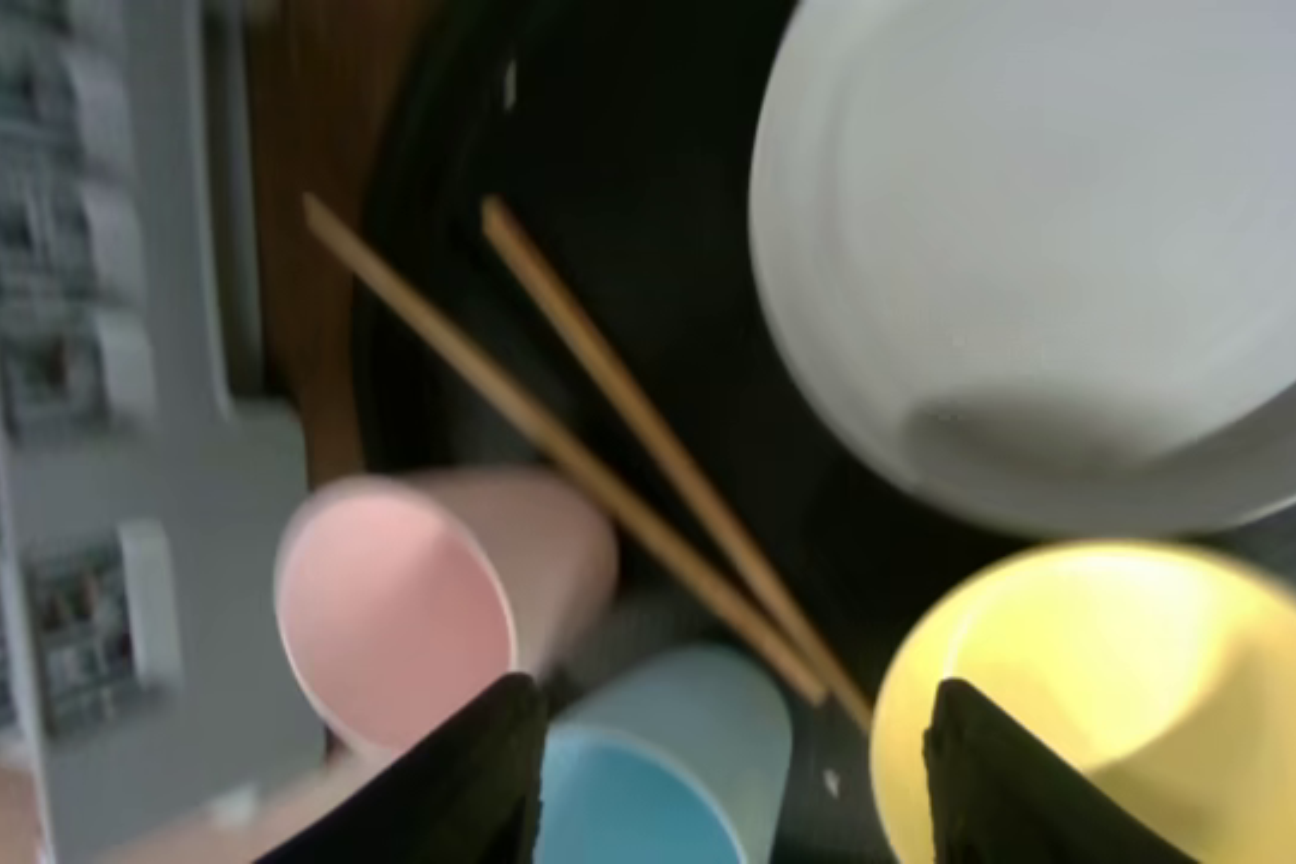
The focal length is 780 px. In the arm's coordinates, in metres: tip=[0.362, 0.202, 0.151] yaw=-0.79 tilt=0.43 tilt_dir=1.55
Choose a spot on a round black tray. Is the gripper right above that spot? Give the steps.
Round black tray: at (579, 104)
Spot straight below the gripper: (888, 484)
Offset right in the image ≈ -0.105 m
Offset up in the image ≈ 0.122 m
Image right, in the arm's axes = (cos(yaw), sin(yaw)) = (cos(-0.79), sin(-0.79)) = (0.704, -0.710)
Image up, in the arm's axes = (-sin(yaw), cos(yaw)) = (0.710, 0.704)
Move = offset right × image right + offset up × image up = -0.105 × (0.704, -0.710) + 0.122 × (0.710, 0.704) = (0.013, 0.160) m
Target = tip + move = (0.362, 0.202) + (0.013, 0.160) = (0.375, 0.362) m
Length of the move = √(0.013² + 0.160²) = 0.161 m
Lined up (within 0.02 m)? 0.161 ≥ 0.02, so no
